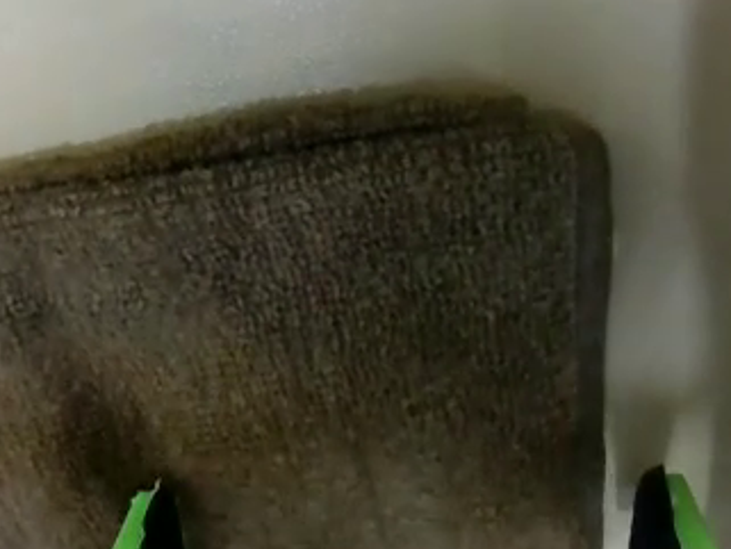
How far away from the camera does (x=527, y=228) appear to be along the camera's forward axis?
0.387ft

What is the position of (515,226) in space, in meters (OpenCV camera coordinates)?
(0.022, -0.007, 0.118)

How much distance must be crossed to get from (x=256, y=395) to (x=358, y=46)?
0.057 m

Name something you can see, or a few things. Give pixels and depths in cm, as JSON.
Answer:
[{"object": "folded brown cloth", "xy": [187, 351], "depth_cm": 12.8}]

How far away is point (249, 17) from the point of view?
11.5 centimetres

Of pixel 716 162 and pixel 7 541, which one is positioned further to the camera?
pixel 7 541

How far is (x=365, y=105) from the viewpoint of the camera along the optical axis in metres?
0.117

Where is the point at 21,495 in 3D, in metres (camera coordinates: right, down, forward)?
(-0.064, 0.042, 0.143)

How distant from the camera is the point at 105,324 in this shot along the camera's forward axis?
0.127m

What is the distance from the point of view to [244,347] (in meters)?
0.128

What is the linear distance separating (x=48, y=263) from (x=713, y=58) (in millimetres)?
106

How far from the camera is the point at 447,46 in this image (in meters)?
0.116

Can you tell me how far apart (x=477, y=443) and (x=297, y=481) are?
32 mm

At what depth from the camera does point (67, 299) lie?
0.410 feet

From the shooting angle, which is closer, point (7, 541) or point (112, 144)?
point (112, 144)

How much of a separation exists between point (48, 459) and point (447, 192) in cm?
8.5

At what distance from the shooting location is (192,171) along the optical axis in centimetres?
11.5
